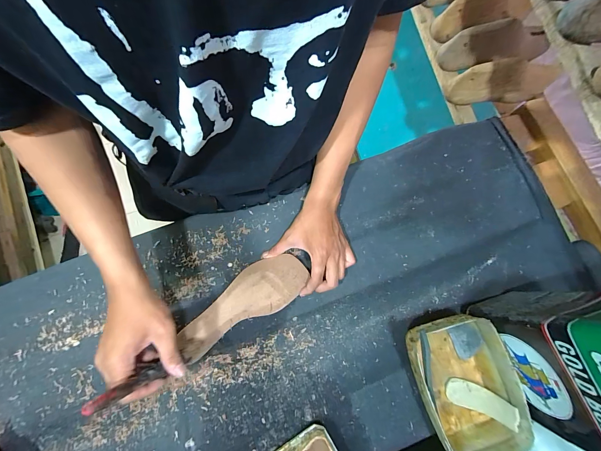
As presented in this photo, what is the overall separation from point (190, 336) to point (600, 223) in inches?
28.52

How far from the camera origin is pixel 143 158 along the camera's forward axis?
273 mm

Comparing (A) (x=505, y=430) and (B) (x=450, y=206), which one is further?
(B) (x=450, y=206)

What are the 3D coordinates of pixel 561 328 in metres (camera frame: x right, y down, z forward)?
(0.274, 0.109, 0.290)

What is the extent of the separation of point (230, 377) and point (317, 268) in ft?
0.773

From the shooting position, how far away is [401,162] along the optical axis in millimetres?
510

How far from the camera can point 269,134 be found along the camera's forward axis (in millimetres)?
290

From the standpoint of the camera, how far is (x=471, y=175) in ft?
1.659

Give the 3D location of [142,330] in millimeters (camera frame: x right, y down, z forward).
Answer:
(-186, 123, 315)

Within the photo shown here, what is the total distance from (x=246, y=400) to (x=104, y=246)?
0.321 m

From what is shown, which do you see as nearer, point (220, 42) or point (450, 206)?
point (220, 42)

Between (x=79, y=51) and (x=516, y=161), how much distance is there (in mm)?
643

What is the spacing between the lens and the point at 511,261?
50.9 centimetres

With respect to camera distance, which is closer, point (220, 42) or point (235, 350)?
point (220, 42)

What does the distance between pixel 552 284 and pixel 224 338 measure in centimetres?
57.7

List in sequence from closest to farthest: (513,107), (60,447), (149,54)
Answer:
(149,54), (60,447), (513,107)

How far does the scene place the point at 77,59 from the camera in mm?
171

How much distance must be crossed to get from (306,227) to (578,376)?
13.71 inches

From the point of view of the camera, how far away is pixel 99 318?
442 millimetres

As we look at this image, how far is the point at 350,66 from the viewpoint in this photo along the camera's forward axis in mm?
291

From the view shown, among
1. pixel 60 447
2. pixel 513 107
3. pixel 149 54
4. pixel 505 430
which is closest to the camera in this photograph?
pixel 149 54

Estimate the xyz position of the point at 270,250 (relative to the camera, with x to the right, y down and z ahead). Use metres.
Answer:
(-0.052, 0.043, 0.463)

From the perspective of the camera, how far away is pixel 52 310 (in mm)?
437
